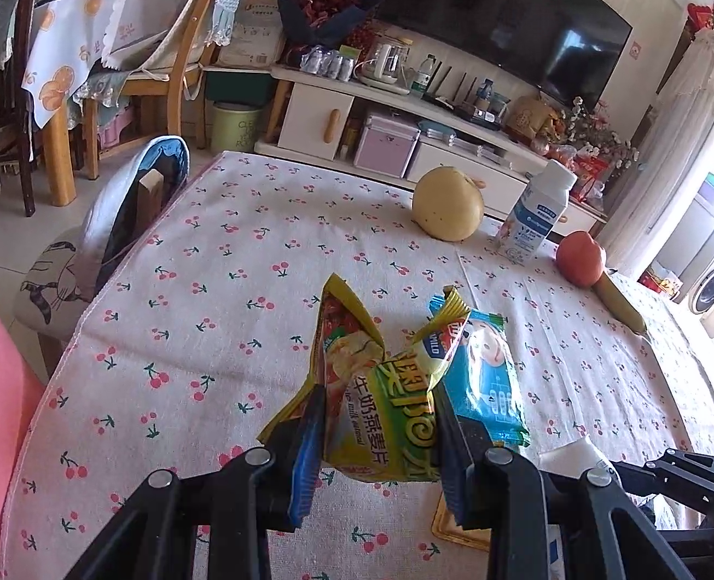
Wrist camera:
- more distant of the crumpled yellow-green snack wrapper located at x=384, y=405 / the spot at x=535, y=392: The spot at x=535, y=392.
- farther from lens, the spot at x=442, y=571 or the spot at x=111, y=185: The spot at x=111, y=185.
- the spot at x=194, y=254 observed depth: 24 cm.
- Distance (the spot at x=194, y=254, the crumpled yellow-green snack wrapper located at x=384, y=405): 21 cm.
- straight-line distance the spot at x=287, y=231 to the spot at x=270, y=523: 26 cm.
